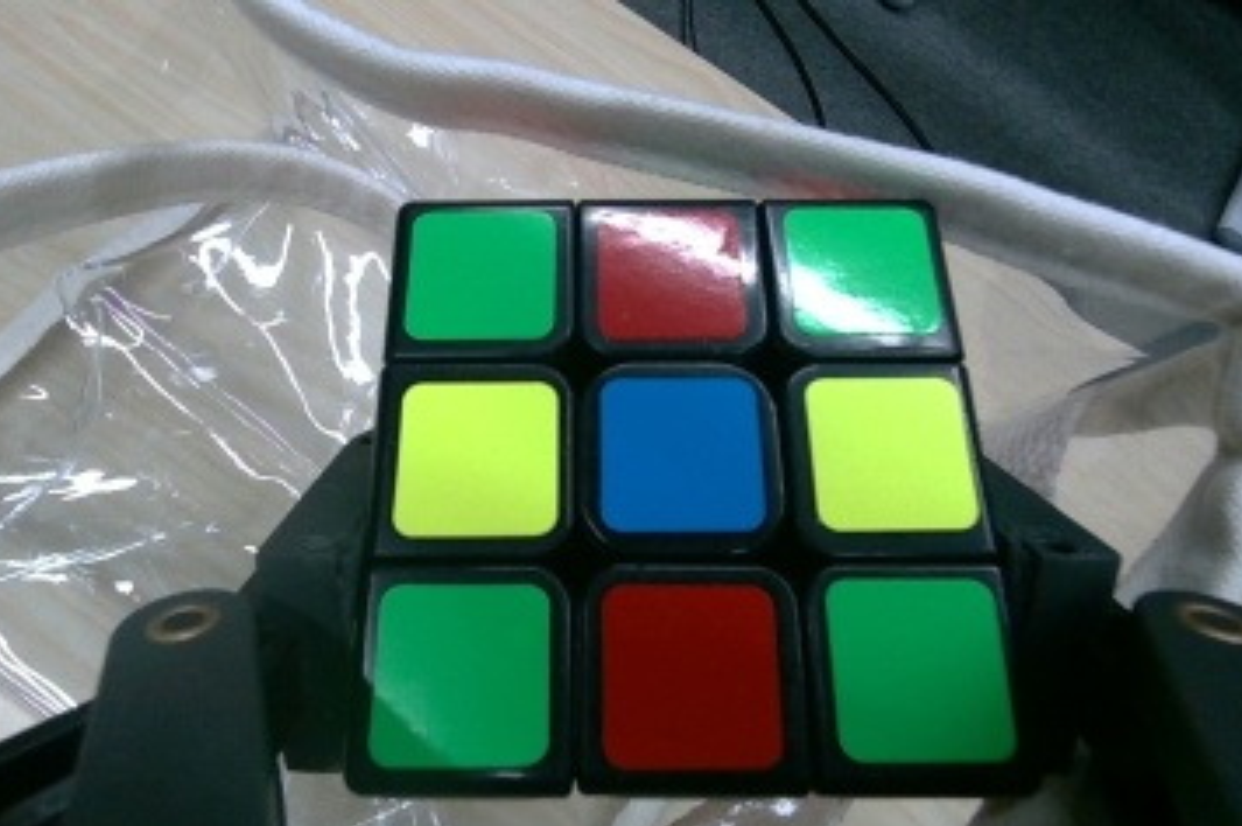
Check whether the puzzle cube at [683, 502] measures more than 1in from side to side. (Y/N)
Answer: Y
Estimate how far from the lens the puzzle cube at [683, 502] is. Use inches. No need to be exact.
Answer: 3
